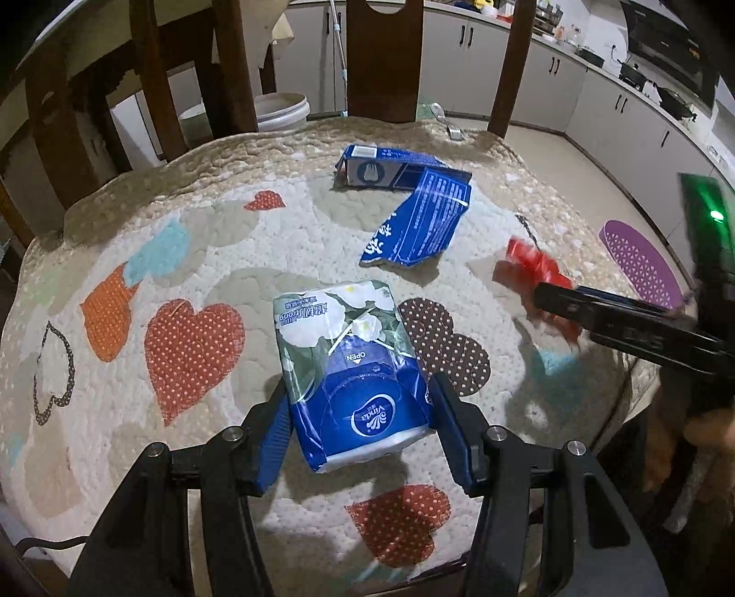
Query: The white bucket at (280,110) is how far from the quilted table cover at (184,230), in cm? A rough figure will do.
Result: 64
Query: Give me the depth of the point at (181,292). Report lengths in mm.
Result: 196
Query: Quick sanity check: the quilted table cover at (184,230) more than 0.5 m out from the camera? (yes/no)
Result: No
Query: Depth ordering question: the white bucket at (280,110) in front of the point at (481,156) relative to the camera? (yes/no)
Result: No
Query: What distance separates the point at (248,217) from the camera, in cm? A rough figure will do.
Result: 25
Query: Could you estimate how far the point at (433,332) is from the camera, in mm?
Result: 185
